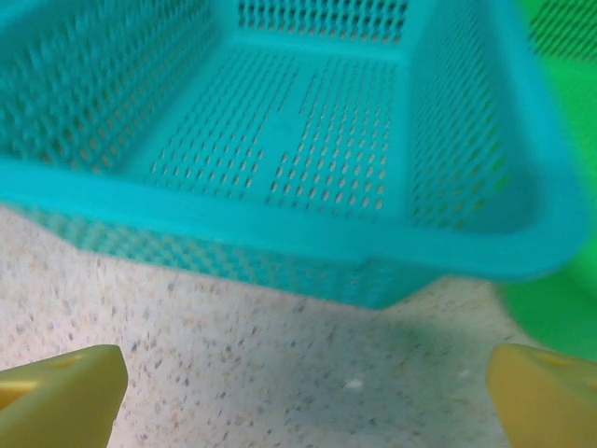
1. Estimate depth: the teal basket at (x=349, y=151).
27.5 cm
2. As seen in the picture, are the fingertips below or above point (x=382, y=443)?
above
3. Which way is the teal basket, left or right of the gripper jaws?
right
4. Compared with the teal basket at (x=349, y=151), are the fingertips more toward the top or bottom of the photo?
bottom
